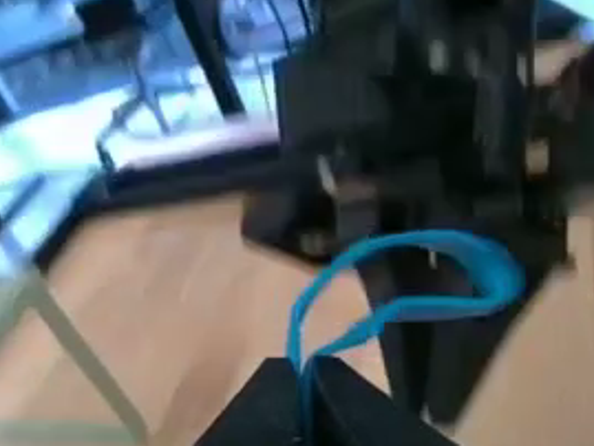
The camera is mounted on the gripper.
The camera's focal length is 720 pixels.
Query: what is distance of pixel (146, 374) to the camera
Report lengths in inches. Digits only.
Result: 21.5
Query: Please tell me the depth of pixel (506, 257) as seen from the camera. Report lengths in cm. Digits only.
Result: 25.8
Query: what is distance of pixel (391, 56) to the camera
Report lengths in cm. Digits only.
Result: 23.7
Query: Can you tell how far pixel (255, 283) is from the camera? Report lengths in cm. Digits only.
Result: 59.5
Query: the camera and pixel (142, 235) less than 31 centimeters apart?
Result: No.
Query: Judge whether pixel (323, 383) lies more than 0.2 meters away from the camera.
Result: No.
